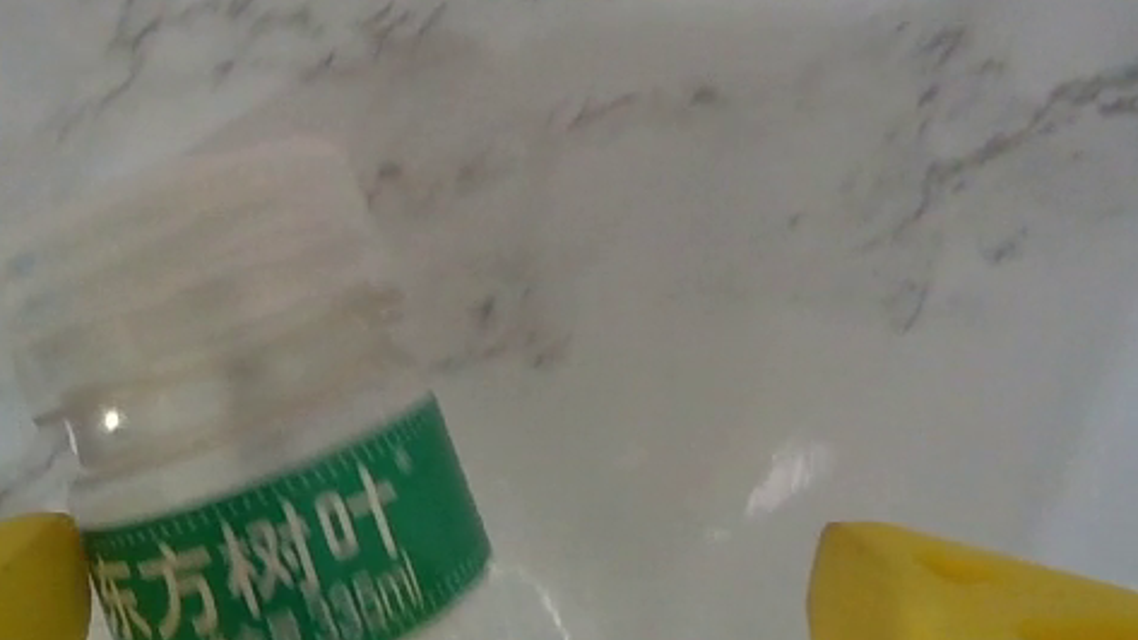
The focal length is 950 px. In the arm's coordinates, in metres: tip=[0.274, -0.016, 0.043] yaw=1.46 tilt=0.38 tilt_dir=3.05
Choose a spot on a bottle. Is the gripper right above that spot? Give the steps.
Bottle: pixel (313, 614)
Where the gripper would land: (450, 568)
Error right in the image ≈ -0.012 m
Error up in the image ≈ -0.001 m
Image right, in the arm's axes = (cos(yaw), sin(yaw)) = (cos(1.46), sin(1.46)) = (0.111, 0.994)
Image up, in the arm's axes = (-sin(yaw), cos(yaw)) = (-0.994, 0.111)
Move = error right × image right + error up × image up = -0.012 × (0.111, 0.994) + (-0.001) × (-0.994, 0.111) = (0.000, -0.012) m
Goal = tip + move = (0.274, -0.016) + (0.000, -0.012) = (0.274, -0.028) m
Distance to move = √(0.000² + (-0.012)²) = 0.012 m
Lined up (within 0.02 m)? 0.012 < 0.02, so yes
